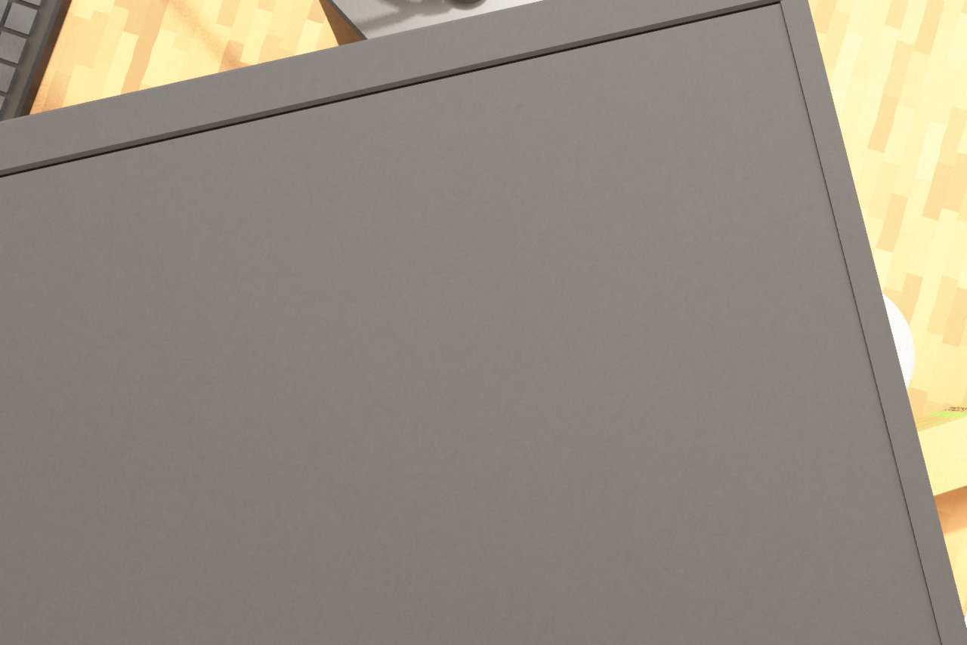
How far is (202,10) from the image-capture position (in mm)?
600

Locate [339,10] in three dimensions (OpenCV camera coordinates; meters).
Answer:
(-0.076, -0.164, 0.501)

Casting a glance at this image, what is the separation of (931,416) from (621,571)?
15.97 inches

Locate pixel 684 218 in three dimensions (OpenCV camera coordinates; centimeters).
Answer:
(5.2, -2.7, 24.6)

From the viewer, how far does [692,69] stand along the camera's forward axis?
0.248 metres

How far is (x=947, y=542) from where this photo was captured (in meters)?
0.579

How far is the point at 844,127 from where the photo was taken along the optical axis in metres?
0.594

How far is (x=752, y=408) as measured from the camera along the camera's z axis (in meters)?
0.243

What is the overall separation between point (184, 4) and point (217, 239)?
0.414 metres

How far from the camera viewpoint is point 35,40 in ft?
1.917

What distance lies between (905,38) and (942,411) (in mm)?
233

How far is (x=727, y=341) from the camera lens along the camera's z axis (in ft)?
0.801

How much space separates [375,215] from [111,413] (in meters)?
0.084

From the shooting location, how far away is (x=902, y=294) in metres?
0.588

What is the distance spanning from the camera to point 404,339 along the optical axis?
24.4 cm

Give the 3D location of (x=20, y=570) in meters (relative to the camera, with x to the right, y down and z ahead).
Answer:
(-0.117, 0.063, 0.241)

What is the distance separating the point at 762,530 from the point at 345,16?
36.5 cm

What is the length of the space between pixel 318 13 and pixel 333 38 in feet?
0.061
